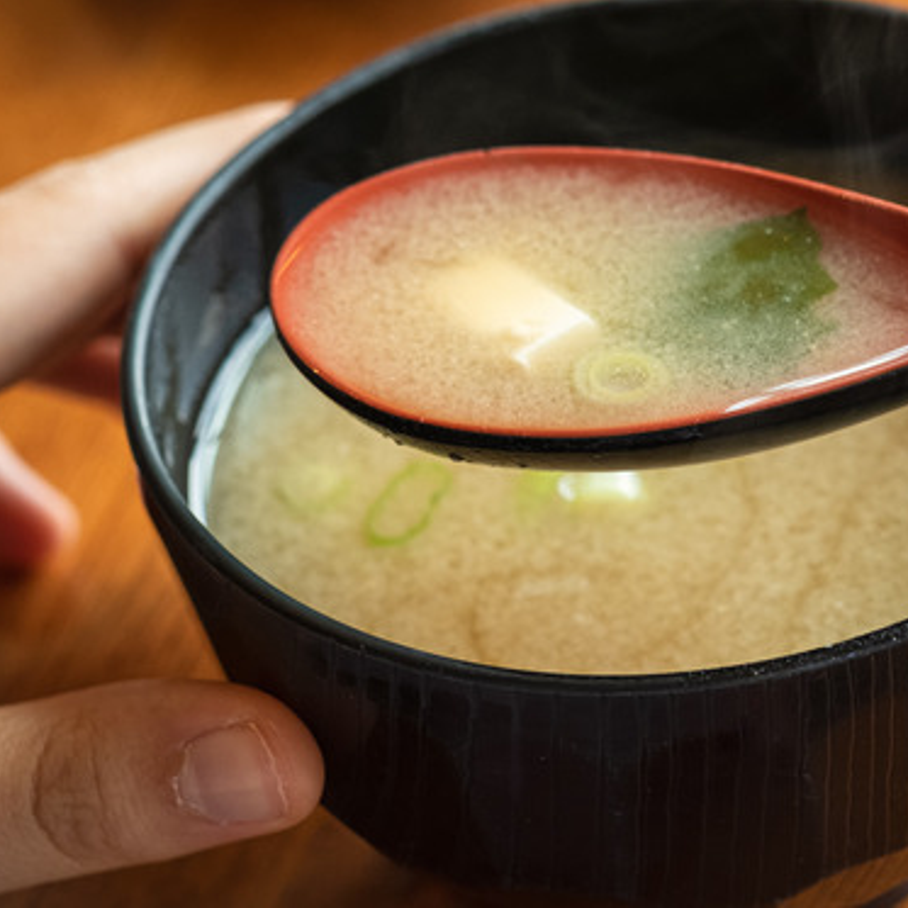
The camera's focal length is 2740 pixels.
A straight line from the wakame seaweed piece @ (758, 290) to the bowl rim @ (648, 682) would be 6.3 cm long.
